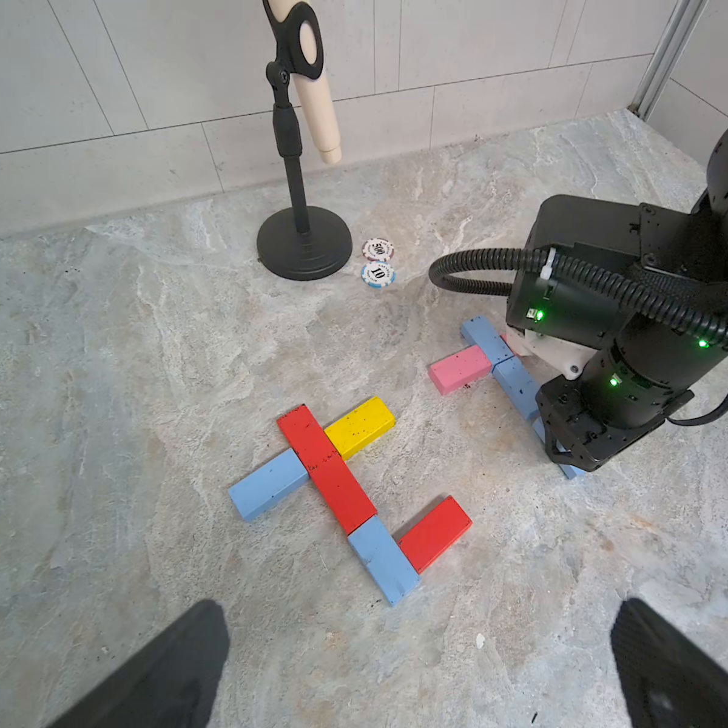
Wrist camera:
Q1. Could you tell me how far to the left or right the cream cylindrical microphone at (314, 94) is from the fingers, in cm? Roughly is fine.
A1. I'd say 10 cm to the left.

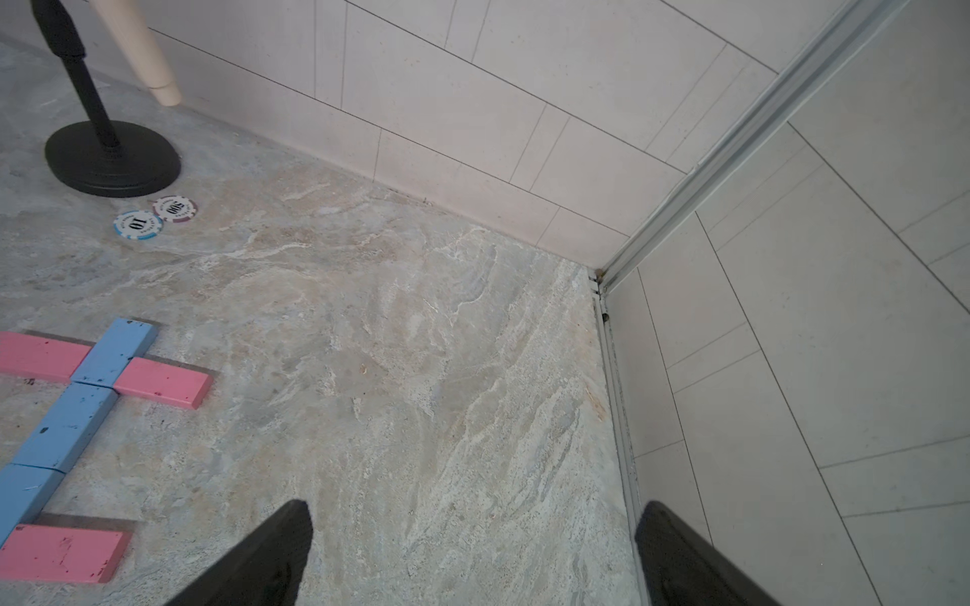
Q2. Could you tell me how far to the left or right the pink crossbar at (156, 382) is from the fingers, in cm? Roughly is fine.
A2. I'd say 28 cm to the left.

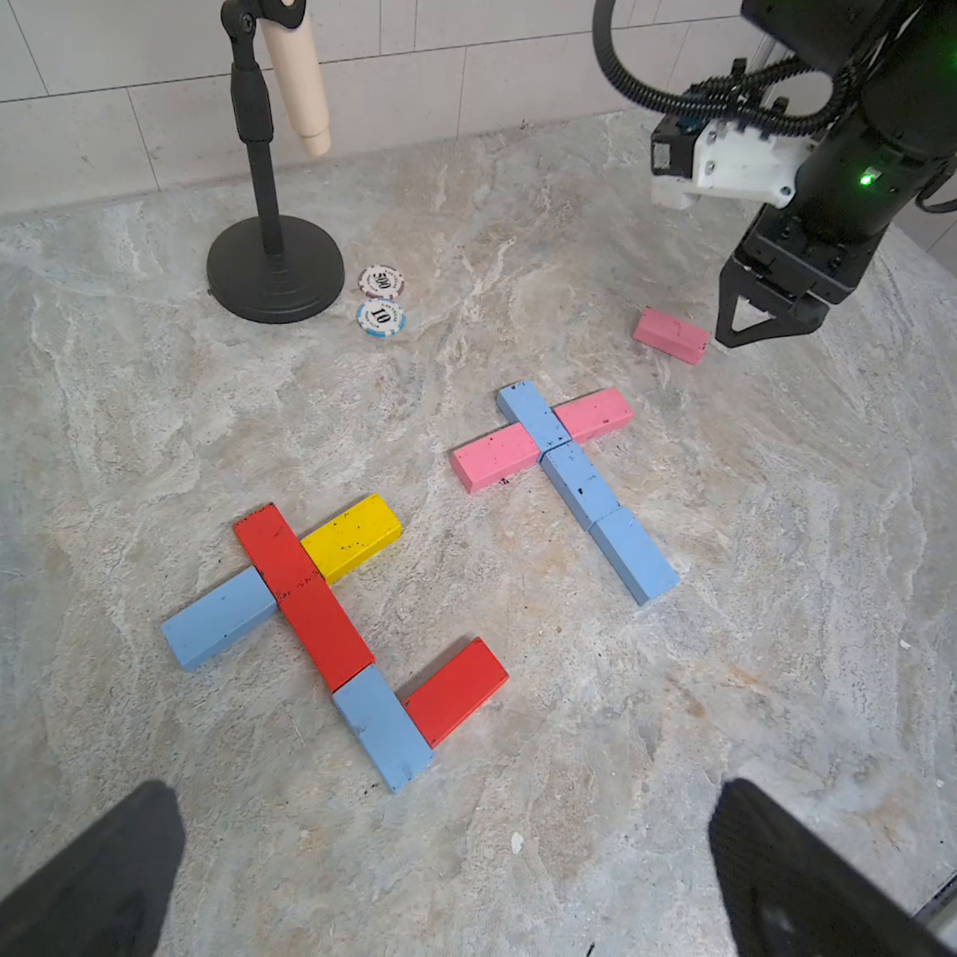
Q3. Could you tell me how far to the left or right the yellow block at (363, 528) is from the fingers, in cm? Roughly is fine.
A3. I'd say 6 cm to the left.

